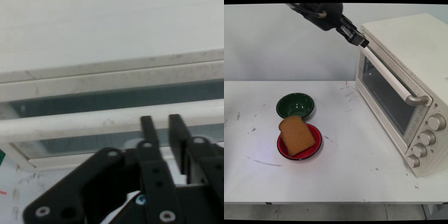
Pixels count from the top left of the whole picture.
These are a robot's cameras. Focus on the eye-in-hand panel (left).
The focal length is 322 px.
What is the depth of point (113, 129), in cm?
28.2
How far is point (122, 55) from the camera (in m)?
0.280
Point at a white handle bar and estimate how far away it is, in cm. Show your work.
Location: (60, 127)
Edges: (124, 108), (127, 132)
Size in the image = √((127 − 124)² + (132 − 108)²) = 24 px
Actual size ≈ 2.1 cm
Distance from the camera = focal length × actual size / size in the image = 322 × 2.1 / 24 = 28.2 cm
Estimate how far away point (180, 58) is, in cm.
28.0
